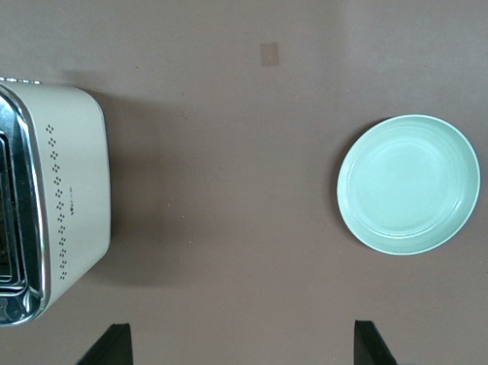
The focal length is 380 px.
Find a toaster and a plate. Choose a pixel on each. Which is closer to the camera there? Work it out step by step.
Toaster: pixel (34, 185), depth ≈ 35.0 cm
Plate: pixel (408, 180), depth ≈ 53.0 cm
Comparison: 35.0 < 53.0
Closer to the camera: toaster
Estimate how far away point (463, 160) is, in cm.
51.8
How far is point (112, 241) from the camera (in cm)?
55.0
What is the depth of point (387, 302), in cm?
57.9
